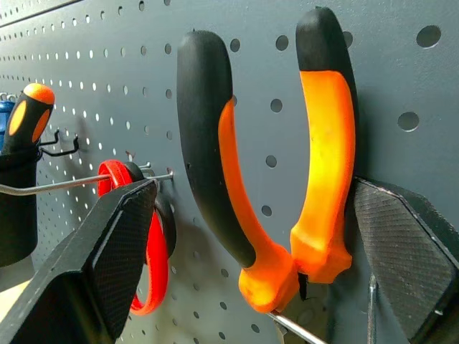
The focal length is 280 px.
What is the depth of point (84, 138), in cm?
24.9
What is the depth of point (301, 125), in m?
0.12
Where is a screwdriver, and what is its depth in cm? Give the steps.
Pixel: (31, 112)
Endpoints: (15, 151), (42, 84)
Size in the image = sqrt((42 - 15)^2 + (151 - 84)^2) = 72 px
Physical size: about 6.0 cm
Depth = focal length * physical size / size in the image = 280 * 6.0 / 72 = 23.3 cm
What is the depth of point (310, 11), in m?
0.08
